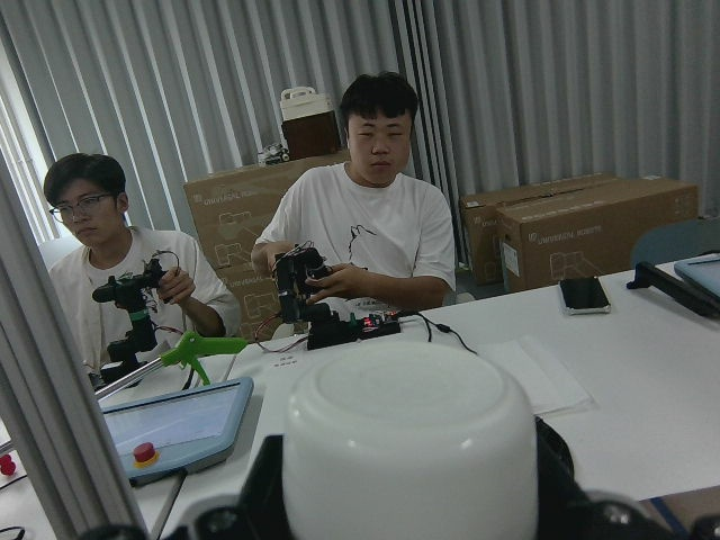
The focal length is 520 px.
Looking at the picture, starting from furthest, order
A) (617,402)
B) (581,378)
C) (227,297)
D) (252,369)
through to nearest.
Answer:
1. (227,297)
2. (252,369)
3. (581,378)
4. (617,402)

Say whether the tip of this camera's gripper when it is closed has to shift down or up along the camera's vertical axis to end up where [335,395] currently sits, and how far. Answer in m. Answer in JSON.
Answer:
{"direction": "up", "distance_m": 0.029}

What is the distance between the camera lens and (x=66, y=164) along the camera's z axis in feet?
4.55

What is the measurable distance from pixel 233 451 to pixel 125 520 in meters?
0.35

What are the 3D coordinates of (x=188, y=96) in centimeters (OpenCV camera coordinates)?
(-100.8, -100.9, 303.3)

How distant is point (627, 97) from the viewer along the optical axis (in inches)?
125.58

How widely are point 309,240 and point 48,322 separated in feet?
3.72

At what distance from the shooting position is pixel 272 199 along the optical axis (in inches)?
109.97

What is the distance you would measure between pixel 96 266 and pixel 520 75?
2638 millimetres

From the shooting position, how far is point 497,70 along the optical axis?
311.9cm

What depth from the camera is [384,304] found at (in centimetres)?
135.0

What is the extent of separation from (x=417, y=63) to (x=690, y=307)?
8.217 ft

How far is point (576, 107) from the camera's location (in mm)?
3194

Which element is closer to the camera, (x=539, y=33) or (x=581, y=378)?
(x=581, y=378)

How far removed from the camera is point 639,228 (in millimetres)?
2608

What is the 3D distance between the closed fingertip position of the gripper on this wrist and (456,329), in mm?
897

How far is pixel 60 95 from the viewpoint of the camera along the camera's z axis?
119.06 inches

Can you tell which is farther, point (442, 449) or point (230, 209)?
point (230, 209)

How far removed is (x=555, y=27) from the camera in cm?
305.9

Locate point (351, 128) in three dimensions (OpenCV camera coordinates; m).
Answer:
(-0.029, -0.375, 1.388)

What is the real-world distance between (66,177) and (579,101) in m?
2.88

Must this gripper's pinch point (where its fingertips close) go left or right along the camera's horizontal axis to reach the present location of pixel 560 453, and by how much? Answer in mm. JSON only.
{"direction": "right", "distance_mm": 232}

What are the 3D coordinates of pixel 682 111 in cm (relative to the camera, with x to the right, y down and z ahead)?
(198.6, -98.2, 323.4)

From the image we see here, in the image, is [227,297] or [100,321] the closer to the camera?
[100,321]

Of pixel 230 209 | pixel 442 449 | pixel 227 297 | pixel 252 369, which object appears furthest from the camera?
pixel 230 209

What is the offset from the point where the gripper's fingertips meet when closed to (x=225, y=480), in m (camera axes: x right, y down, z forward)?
(-0.204, 0.238, 0.573)

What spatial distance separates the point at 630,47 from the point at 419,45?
1.27 m
